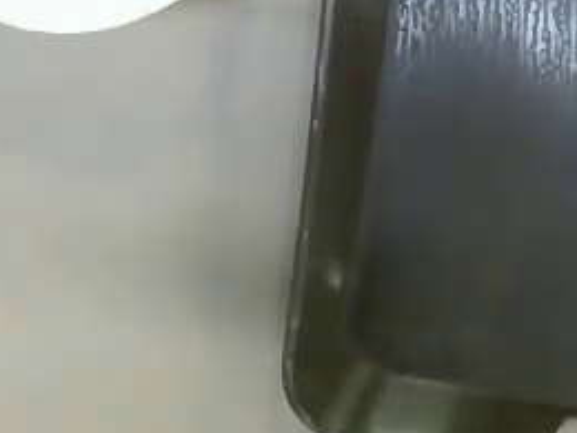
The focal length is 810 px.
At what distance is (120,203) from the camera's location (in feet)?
0.92

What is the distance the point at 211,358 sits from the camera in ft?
0.97

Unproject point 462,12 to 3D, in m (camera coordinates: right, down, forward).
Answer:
(0.055, -0.065, 0.245)

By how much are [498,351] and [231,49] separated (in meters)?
0.14

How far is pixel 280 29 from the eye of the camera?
257 millimetres

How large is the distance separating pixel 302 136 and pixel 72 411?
0.15 meters

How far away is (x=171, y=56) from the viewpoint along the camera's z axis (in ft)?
0.86

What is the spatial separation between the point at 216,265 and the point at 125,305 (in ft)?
0.13

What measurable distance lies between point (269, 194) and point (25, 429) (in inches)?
5.83

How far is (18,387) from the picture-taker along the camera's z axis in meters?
0.31

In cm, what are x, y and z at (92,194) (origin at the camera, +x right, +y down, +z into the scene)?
(-6.9, -0.9, 28.1)

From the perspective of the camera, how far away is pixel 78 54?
0.27 m

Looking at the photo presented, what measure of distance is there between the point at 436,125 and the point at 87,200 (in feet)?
0.41

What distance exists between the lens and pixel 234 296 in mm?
287

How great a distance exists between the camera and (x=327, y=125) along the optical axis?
238 millimetres

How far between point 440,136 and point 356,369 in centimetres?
8.8

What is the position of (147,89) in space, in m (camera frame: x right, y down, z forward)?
(-0.046, -0.043, 0.267)

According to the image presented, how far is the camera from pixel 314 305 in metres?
0.26
